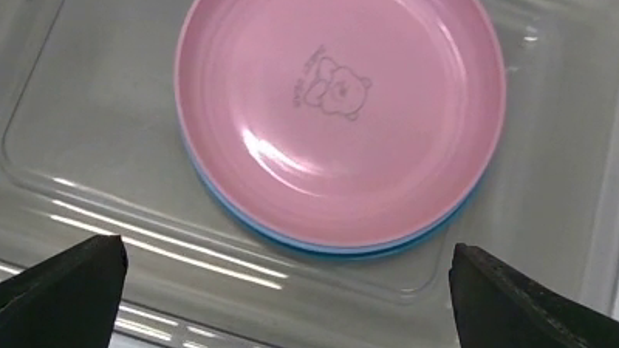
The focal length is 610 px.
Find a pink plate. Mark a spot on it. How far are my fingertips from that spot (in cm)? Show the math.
Where the fingertips would meet: at (283, 254), depth ≈ 14.9 cm
Pink plate: at (341, 65), depth ≈ 36.5 cm
Ahead = object depth − fingertip depth = 36.5 − 14.9 = 21.6 cm
Right of the fingertips ≈ 2.6 cm
Down from the fingertips ≈ -8.9 cm
Distance = √(ahead² + right² + down²) = √(21.6² + 2.6² + (-8.9)²) = 23.5 cm
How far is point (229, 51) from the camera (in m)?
0.363
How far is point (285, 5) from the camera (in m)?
0.368
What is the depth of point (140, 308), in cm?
36.6
